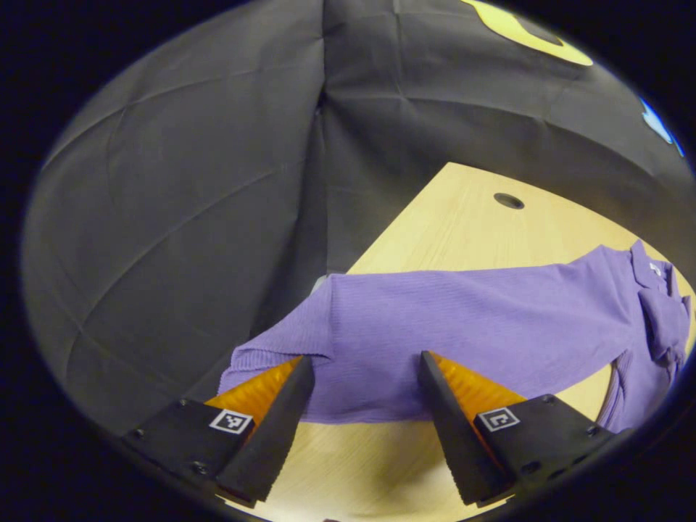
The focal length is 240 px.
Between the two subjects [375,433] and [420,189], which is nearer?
[375,433]

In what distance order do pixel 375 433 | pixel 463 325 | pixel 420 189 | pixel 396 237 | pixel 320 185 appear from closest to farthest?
pixel 375 433
pixel 463 325
pixel 396 237
pixel 420 189
pixel 320 185

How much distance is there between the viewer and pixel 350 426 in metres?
0.12

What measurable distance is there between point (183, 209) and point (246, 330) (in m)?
0.47

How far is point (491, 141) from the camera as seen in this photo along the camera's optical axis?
1.340 ft

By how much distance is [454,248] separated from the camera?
25.9cm

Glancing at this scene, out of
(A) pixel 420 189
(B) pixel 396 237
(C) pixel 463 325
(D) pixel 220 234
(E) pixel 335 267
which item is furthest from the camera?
(E) pixel 335 267

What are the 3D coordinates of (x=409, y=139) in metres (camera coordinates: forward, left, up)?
(0.555, -0.167, 0.391)

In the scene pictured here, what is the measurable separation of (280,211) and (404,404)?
2.169 feet

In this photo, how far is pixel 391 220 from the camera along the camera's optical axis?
2.616 feet

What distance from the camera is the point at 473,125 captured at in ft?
1.35

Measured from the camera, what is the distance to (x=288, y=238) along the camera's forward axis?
29.18 inches

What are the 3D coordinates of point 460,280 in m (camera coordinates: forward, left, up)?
(0.195, -0.104, -0.021)

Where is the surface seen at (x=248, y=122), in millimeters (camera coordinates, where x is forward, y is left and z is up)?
(442, 256, 392)

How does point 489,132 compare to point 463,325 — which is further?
point 489,132

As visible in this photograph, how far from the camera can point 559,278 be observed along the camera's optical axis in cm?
19.0

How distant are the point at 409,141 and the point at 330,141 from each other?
0.29 m

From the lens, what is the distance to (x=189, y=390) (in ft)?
1.56

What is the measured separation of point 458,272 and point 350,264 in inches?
34.82

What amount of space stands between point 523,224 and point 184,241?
666 millimetres

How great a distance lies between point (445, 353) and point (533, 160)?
0.54m

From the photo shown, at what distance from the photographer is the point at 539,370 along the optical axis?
119 mm

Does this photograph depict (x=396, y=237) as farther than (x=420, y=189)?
No
